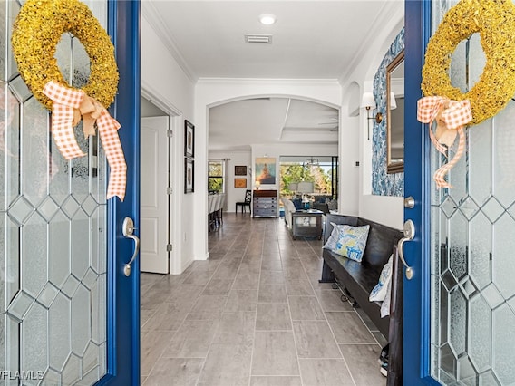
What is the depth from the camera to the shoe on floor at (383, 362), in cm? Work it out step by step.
Edge pixels: (386, 343), (385, 376)
Actual span parallel to the image plane ~ 20.6 cm
Apparent span = sqrt((386 - 385)**2 + (376 - 343)**2) = 33 px
Focal length ~ 330 px
Depth = focal length * actual span / apparent span = 330 * 20.6 / 33 = 206.0 cm
